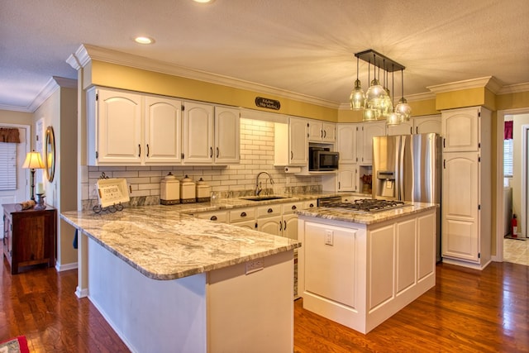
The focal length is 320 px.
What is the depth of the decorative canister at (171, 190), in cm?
368.8
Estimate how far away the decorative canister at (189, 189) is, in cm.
381.2
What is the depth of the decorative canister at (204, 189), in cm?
396.7
